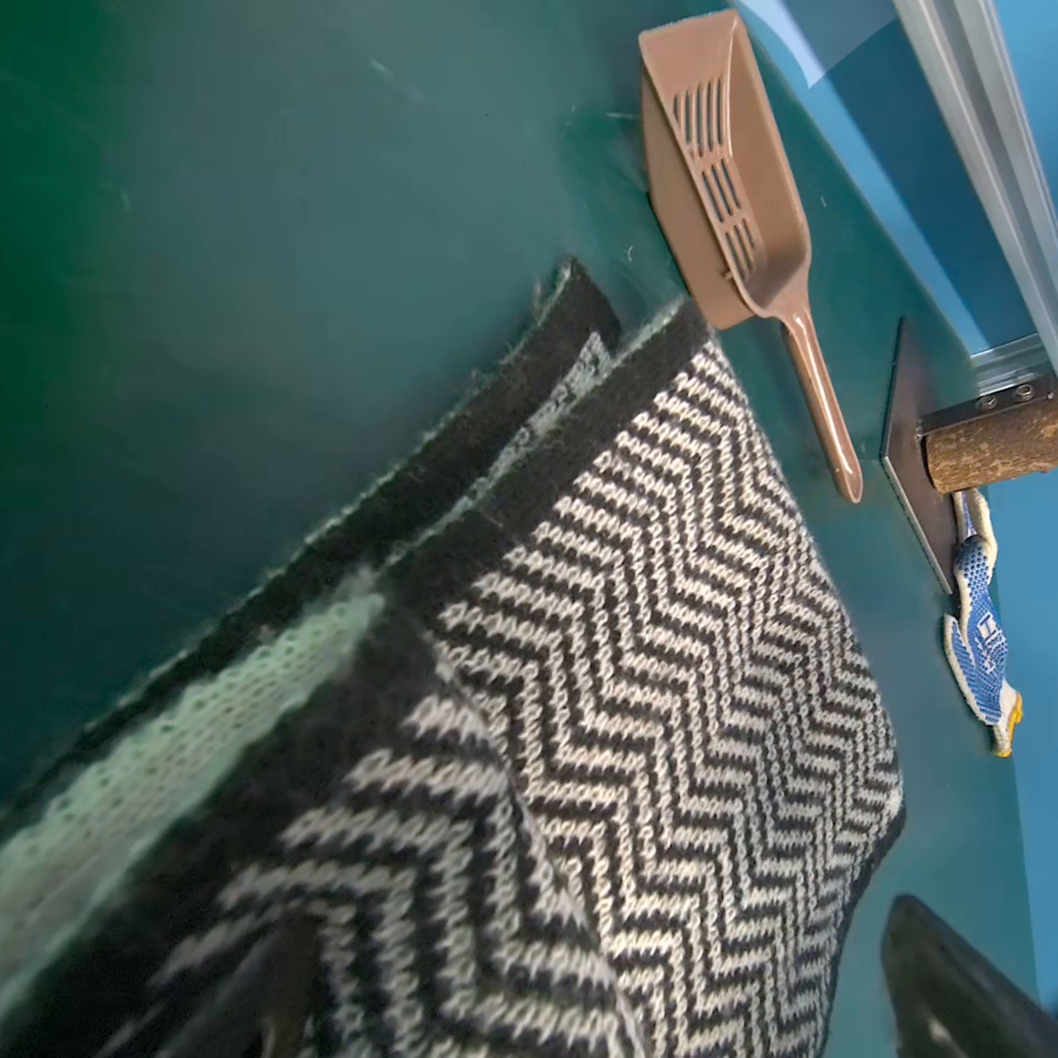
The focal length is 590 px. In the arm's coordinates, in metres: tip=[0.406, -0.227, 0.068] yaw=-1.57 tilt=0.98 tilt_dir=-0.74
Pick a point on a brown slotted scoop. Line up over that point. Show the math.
Brown slotted scoop: at (685, 85)
Spot straight below the gripper: (519, 861)
Error right in the image ~ 0.071 m
Error up in the image ~ 0.220 m
Image right, in the arm's axes = (cos(yaw), sin(yaw)) = (cos(-1.57), sin(-1.57)) = (0.001, -1.000)
Image up, in the arm's axes = (-sin(yaw), cos(yaw)) = (1.000, 0.001)
Move = error right * image right + error up * image up = 0.071 * (0.001, -1.000) + 0.220 * (1.000, 0.001) = (0.220, -0.071) m
New position = tip + move = (0.406, -0.227) + (0.220, -0.071) = (0.626, -0.298) m
Distance to move = sqrt(0.220**2 + (-0.071)**2) = 0.231 m
Lined up to begin with (within 0.02 m)? 0.231 >= 0.02, so no
